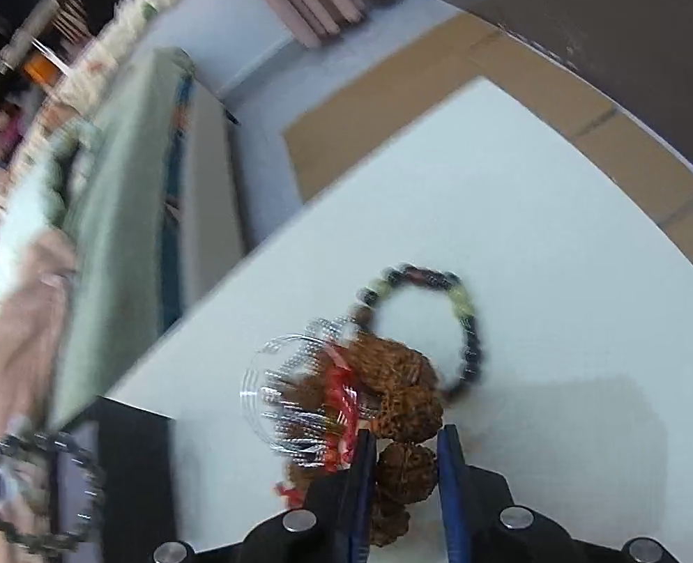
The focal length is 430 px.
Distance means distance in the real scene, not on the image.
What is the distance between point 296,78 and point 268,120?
0.730 ft

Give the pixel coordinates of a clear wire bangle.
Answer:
(278,394)

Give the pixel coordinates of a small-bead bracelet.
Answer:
[439, 318]

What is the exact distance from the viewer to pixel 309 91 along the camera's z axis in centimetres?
134.8

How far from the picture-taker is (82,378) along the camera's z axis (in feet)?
1.350

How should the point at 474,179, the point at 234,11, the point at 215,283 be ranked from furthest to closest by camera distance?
the point at 234,11, the point at 215,283, the point at 474,179

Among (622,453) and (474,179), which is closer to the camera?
(622,453)

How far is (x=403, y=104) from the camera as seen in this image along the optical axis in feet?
3.340

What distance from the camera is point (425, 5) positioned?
1249 millimetres

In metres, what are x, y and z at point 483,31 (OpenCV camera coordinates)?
(0.348, -0.704, 0.996)

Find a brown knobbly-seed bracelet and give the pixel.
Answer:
(404, 394)

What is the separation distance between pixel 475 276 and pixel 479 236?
2.0 cm

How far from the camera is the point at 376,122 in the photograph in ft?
3.420

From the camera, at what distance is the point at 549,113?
0.749 m

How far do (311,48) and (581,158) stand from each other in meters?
1.622

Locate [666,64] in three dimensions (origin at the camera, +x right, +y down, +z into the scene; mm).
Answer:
(459, -350, 449)

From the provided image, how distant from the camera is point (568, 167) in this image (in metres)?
0.168

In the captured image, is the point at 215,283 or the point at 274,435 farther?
the point at 215,283

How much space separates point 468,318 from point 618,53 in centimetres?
70.2

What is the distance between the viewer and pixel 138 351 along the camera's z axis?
0.490 meters
